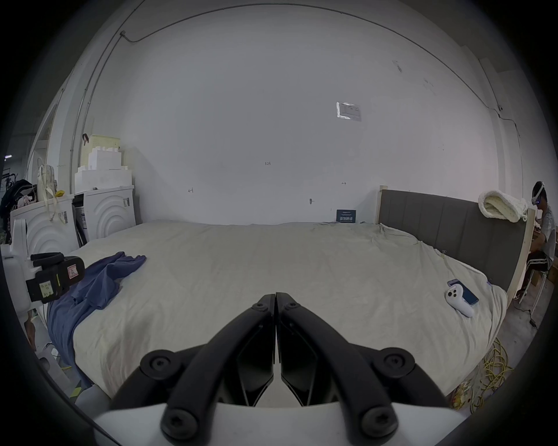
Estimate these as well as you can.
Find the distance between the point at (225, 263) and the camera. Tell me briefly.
Looks like 23.3 inches.
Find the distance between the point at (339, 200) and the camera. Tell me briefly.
Looks like 49.9 inches.
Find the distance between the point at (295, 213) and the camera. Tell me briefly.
Looks like 50.5 inches.
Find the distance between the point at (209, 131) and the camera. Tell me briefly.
Looks like 44.2 inches.
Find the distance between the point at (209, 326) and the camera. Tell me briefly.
Looks like 11.8 inches.
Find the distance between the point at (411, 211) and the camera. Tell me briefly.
Looks like 31.3 inches.
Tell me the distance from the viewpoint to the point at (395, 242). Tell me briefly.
Estimated at 29.7 inches.
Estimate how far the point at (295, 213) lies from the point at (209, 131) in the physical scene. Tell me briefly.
38.1 inches or so.
